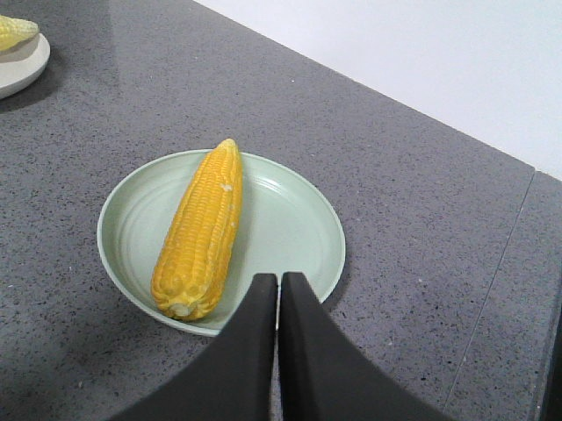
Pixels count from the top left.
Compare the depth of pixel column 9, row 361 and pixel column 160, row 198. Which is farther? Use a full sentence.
Depth comparison of pixel column 9, row 361 and pixel column 160, row 198: the farther is pixel column 160, row 198.

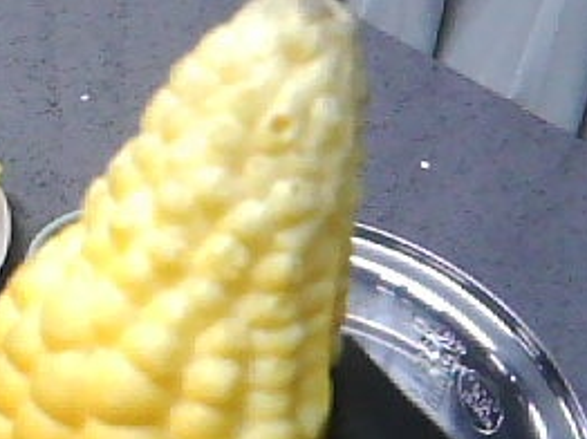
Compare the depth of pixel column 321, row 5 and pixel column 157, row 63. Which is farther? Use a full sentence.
Depth comparison of pixel column 321, row 5 and pixel column 157, row 63: the farther is pixel column 157, row 63.

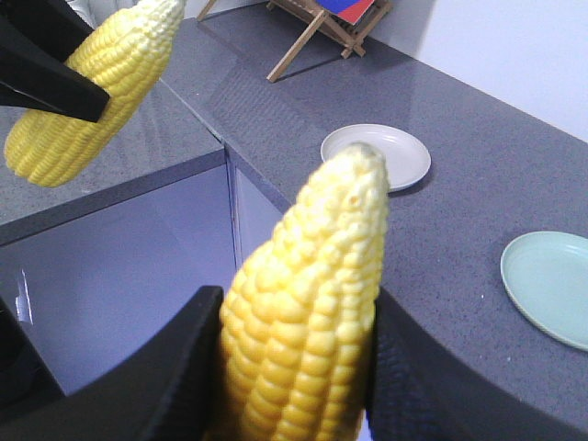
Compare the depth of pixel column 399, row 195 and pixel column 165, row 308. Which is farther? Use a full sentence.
Depth comparison of pixel column 399, row 195 and pixel column 165, row 308: the farther is pixel column 165, row 308.

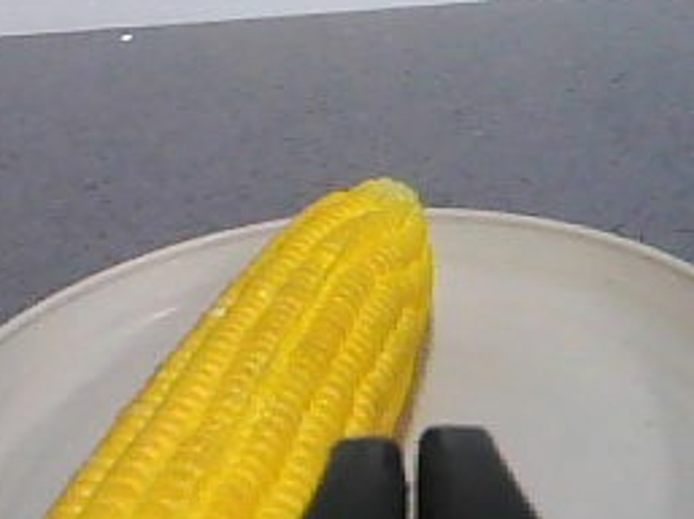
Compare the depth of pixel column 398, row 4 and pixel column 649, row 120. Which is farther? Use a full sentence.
Depth comparison of pixel column 398, row 4 and pixel column 649, row 120: the farther is pixel column 398, row 4.

